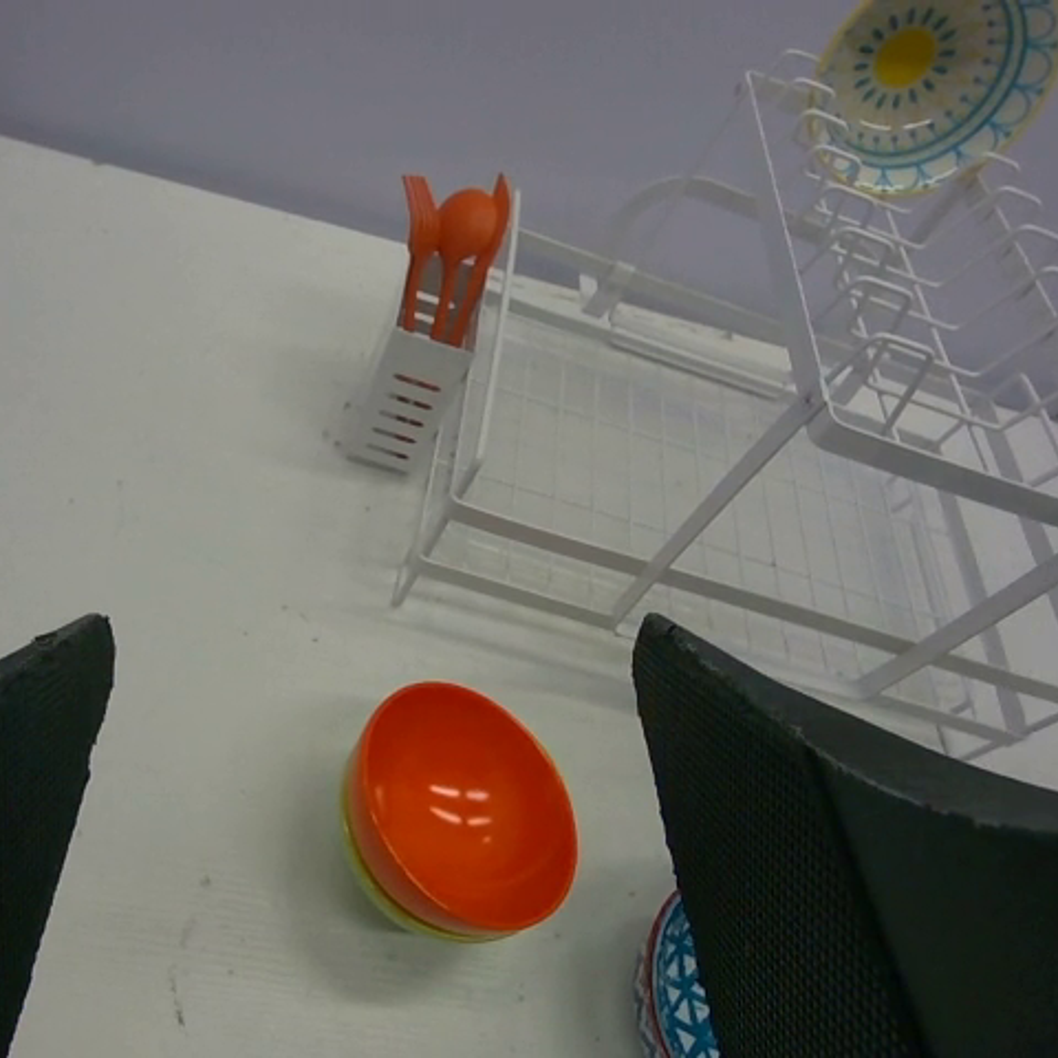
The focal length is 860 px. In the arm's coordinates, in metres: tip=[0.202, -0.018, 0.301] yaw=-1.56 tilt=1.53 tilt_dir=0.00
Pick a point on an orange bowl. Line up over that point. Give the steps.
Orange bowl: at (457, 805)
Where the gripper would land: (202, 1008)
Offset right in the image ≈ 0.102 m
Offset up in the image ≈ 0.083 m
Image right, in the arm's axes = (cos(yaw), sin(yaw)) = (cos(-1.56), sin(-1.56)) = (0.011, -1.000)
Image up, in the arm's axes = (-sin(yaw), cos(yaw)) = (1.000, 0.011)
Move = offset right · image right + offset up · image up = 0.102 · (0.011, -1.000) + 0.083 · (1.000, 0.011) = (0.084, -0.101) m
Target = tip + move = (0.202, -0.018) + (0.084, -0.101) = (0.286, -0.119) m
Distance to move = √(0.084² + (-0.101)²) = 0.131 m
Lined up before the move (within 0.02 m)? 0.131 ≥ 0.02, so no
